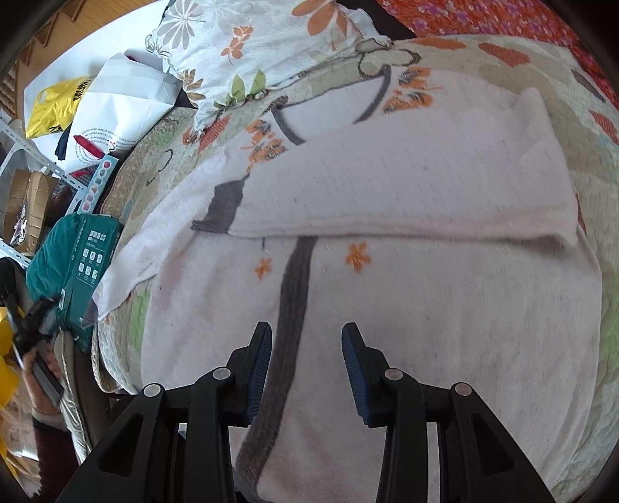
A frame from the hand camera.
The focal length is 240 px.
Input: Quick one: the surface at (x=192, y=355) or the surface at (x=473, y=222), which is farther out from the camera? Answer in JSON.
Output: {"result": "surface at (x=192, y=355)"}
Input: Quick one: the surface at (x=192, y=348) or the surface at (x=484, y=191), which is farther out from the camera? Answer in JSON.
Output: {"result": "surface at (x=192, y=348)"}
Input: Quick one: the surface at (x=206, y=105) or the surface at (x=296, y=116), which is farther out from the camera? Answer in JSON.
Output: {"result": "surface at (x=206, y=105)"}
